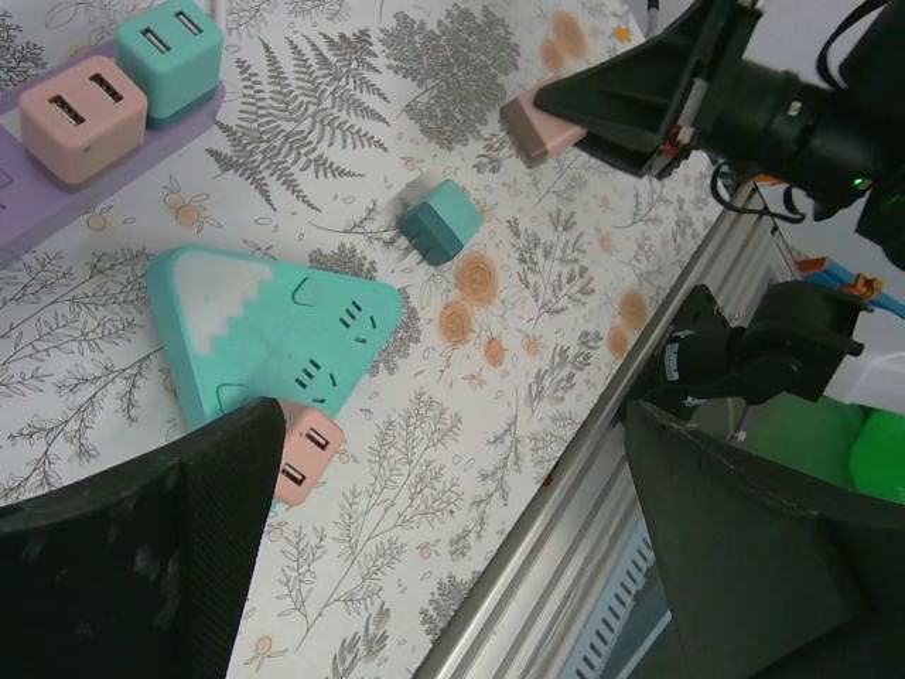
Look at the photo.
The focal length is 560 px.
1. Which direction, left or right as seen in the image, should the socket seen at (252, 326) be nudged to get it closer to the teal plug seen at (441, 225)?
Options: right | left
right
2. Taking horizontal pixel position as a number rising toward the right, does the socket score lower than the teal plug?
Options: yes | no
yes
